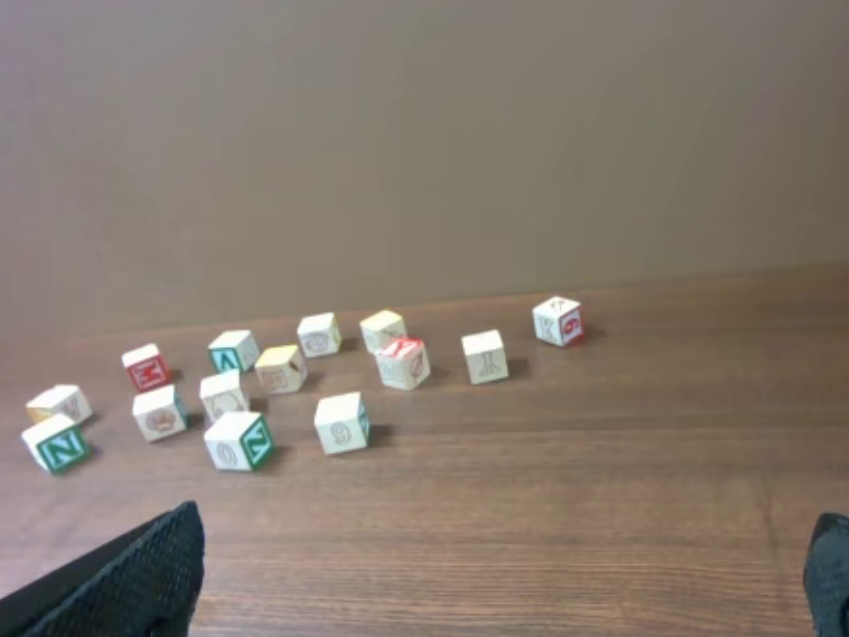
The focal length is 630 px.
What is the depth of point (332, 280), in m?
0.669
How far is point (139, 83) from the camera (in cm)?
59.5
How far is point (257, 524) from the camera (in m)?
0.386
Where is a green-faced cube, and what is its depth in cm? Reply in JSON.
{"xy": [54, 441], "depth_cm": 47.3}
